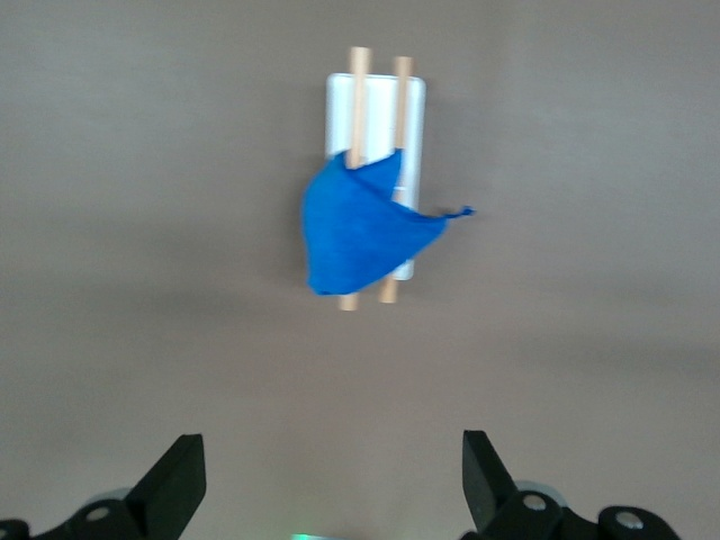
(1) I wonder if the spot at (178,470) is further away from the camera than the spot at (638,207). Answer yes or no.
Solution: no
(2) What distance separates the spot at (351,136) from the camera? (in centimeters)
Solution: 39.0
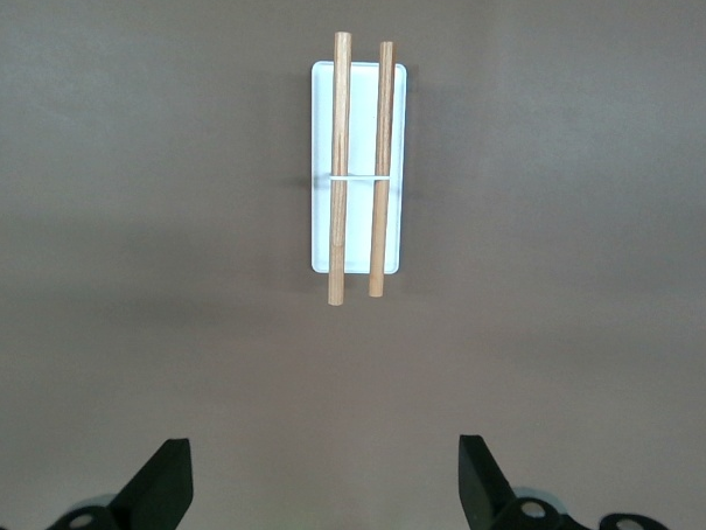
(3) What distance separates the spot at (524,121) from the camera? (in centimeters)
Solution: 52.3
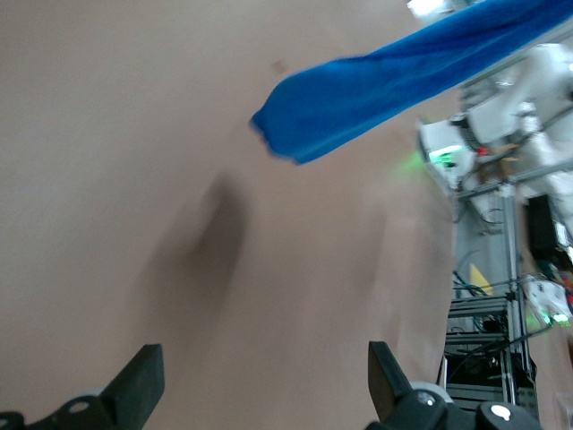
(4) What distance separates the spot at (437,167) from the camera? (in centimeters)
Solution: 107.2
